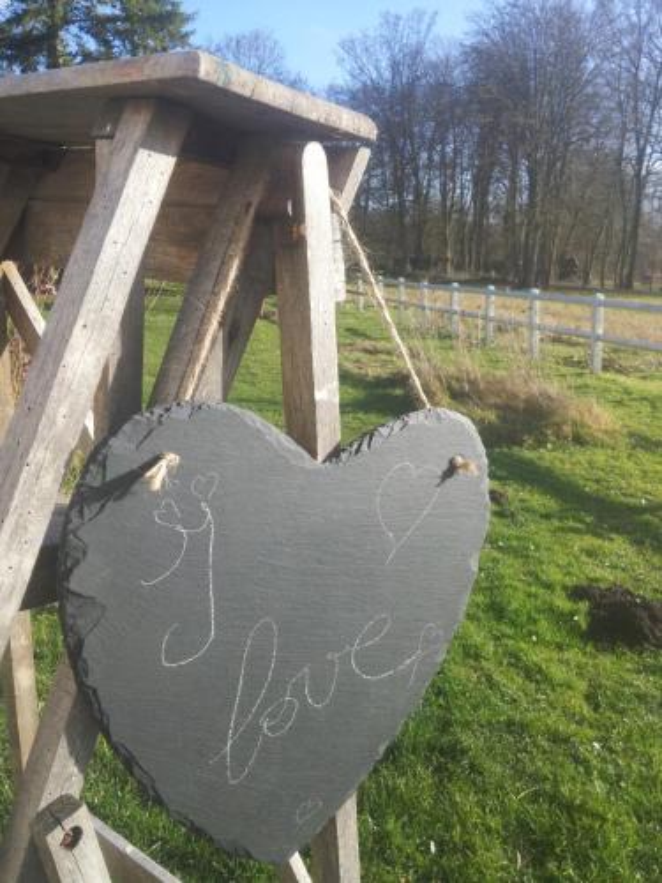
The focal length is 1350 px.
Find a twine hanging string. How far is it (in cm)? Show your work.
Location: (378, 297)
Endpoints: (331, 191), (428, 407)
Span in pixels = √((428 − 331)² + (407 − 191)²) = 237 px
Actual span ≈ 17.0 cm
Distance = focal length × actual span ÷ span in pixels = 1350 × 17.0 ÷ 237 = 96.8 cm
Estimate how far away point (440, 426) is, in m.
0.917
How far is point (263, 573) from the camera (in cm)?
84.5
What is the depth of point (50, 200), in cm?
111.9
